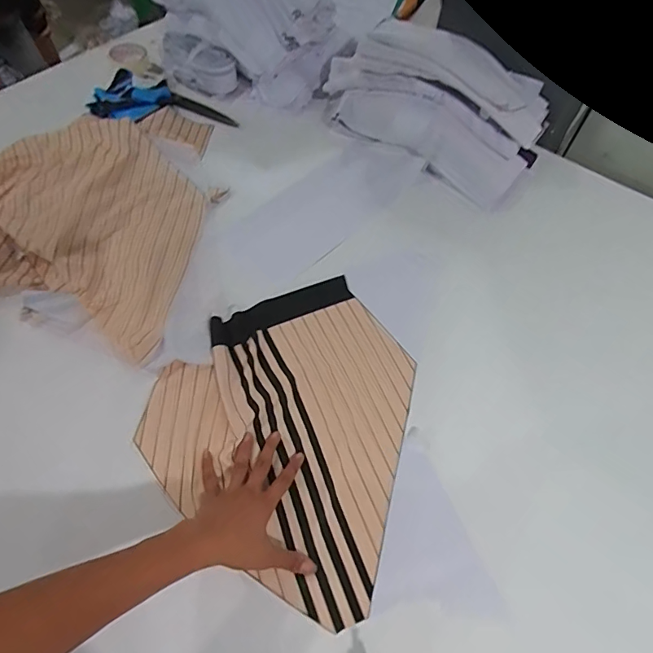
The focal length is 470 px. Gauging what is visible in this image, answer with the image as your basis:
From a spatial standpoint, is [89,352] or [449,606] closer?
[449,606]

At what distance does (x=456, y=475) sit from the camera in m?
0.618

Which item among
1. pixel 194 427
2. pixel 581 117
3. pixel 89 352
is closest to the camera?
pixel 194 427

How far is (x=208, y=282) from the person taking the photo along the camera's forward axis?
72.8 cm

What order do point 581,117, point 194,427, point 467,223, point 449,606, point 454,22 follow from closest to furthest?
point 449,606, point 194,427, point 467,223, point 454,22, point 581,117

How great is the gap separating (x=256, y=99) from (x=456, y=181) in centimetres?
48.8

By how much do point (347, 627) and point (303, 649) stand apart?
52 mm

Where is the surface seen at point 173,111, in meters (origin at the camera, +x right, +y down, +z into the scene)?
(-0.316, -0.442, 0.966)

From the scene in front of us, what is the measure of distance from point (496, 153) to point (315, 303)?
51.9 centimetres

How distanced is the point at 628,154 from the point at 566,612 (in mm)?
1109

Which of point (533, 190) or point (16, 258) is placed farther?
point (533, 190)

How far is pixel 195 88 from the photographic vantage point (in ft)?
3.480

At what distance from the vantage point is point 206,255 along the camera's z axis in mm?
762

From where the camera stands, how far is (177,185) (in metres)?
0.848

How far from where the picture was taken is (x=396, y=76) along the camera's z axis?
94.1 cm

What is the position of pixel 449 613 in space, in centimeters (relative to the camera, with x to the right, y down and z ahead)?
(14.0, 32.7, 53.4)

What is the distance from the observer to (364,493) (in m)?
0.596

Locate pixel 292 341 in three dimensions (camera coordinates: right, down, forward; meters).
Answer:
(-0.051, 0.023, 0.706)

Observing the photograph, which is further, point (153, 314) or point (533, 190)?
point (533, 190)

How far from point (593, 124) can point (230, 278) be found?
1004 mm

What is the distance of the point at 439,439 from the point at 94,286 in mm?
551

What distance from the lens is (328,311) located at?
0.740 metres

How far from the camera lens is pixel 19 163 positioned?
2.551 feet
